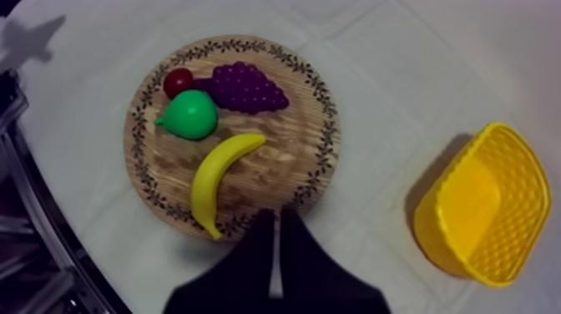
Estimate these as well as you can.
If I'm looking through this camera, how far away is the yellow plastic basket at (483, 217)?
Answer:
18.1 inches
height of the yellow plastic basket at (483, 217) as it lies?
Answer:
4.3 inches
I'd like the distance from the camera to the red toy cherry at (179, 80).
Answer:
16.1 inches
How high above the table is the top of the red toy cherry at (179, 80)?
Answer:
1.6 inches
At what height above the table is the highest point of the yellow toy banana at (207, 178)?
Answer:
1.7 inches
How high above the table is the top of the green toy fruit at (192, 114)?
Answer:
2.3 inches
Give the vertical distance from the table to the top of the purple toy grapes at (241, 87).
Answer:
1.8 inches
